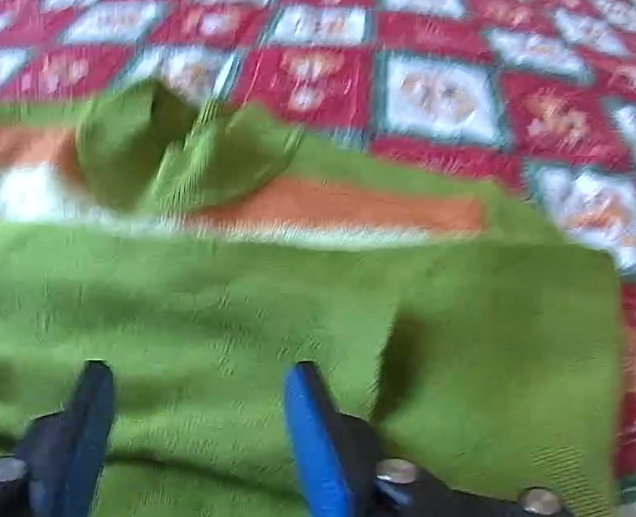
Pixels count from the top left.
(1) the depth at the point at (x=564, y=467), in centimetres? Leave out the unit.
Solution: 13.4
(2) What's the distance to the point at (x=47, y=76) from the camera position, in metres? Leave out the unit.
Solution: 0.324
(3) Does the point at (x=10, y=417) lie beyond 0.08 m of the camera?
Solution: yes
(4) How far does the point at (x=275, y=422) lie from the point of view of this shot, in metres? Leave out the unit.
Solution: 0.151
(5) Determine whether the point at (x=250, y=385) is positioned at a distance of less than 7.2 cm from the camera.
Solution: no
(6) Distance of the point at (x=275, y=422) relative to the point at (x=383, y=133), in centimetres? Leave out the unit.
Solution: 19.4
